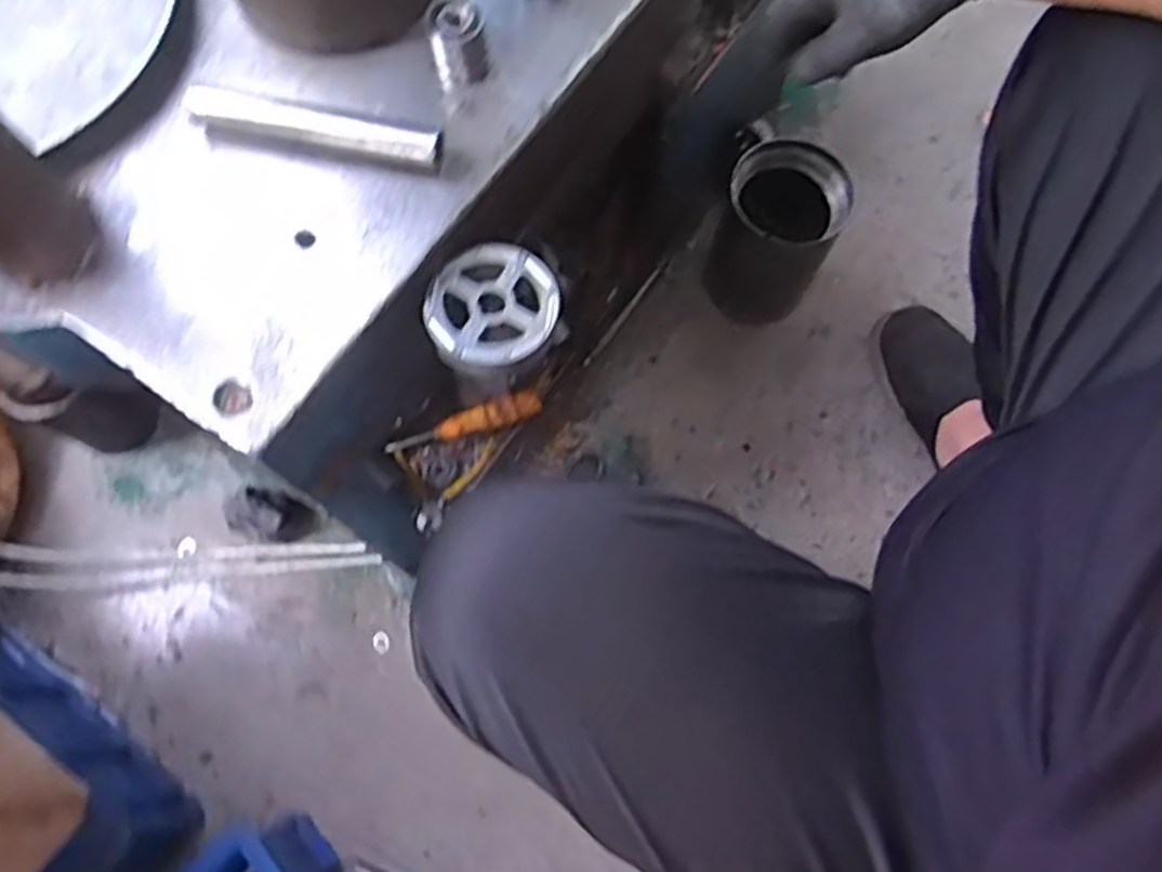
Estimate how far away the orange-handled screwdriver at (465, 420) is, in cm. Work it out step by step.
Edges: (385, 450), (542, 398)
Physical size parallel to the image plane ~ 17.3 cm
Size in the image = sqrt((542 - 385)**2 + (450 - 398)**2) = 165 px
Focal length ~ 830 px
Distance from the camera = focal length * physical size / size in the image = 830 * 17.3 / 165 = 87.0 cm
